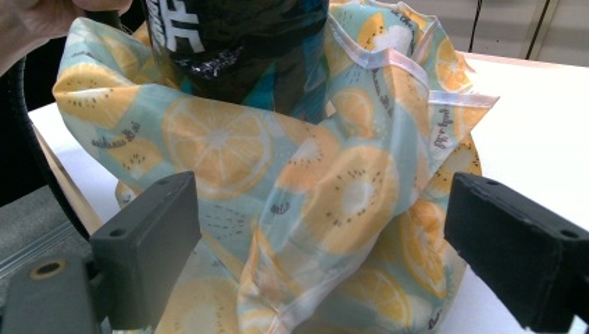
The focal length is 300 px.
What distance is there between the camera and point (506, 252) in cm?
7.0

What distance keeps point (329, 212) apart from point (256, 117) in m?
0.051

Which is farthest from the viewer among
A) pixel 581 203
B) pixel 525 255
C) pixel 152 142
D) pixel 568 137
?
pixel 568 137

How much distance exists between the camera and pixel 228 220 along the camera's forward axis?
0.125 m

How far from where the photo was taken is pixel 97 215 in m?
0.292

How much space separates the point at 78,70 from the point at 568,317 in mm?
167

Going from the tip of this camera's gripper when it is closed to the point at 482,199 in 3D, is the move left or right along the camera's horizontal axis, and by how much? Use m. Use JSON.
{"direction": "right", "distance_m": 0.039}

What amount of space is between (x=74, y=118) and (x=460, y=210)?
0.142m

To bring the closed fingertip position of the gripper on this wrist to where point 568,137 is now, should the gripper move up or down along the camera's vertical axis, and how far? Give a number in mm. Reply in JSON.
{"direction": "up", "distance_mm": 34}

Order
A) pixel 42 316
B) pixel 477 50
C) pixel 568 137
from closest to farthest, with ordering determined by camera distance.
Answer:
pixel 42 316
pixel 568 137
pixel 477 50

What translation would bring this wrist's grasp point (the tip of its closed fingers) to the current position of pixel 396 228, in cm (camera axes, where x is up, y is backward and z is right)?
(-2.1, -2.3, 3.7)

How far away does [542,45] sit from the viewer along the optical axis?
1.248 meters

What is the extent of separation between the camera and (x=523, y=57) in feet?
4.203

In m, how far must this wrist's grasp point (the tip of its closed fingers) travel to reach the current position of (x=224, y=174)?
0.037

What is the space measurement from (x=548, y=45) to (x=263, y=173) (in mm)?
1617

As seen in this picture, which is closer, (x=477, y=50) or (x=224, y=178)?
(x=224, y=178)

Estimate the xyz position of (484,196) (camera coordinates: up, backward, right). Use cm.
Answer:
(-0.8, -7.7, 4.9)

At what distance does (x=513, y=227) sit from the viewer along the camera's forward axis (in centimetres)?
6.7

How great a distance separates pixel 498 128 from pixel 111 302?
352mm

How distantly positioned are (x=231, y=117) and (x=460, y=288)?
0.175 meters

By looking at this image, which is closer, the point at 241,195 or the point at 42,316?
the point at 42,316

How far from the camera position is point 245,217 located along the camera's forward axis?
0.131 metres

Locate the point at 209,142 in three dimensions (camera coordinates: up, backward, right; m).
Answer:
(0.009, -0.116, -0.033)

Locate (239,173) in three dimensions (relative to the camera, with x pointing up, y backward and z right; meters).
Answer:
(-0.003, -0.128, -0.023)

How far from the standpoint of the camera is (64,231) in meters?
1.291

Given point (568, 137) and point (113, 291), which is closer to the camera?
point (113, 291)

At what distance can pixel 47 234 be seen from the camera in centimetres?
129.6
